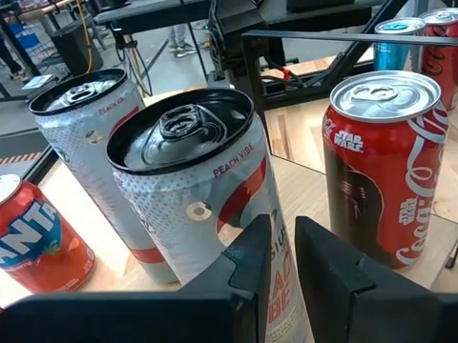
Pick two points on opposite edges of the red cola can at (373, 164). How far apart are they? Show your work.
Actual size ≈ 6.0 cm
Edges: (325, 155), (437, 177)
Apparent size = √((437 - 325)² + (177 - 155)²) = 114 px
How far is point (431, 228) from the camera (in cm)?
23.3
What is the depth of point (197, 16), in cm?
81.6
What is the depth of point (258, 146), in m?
0.110
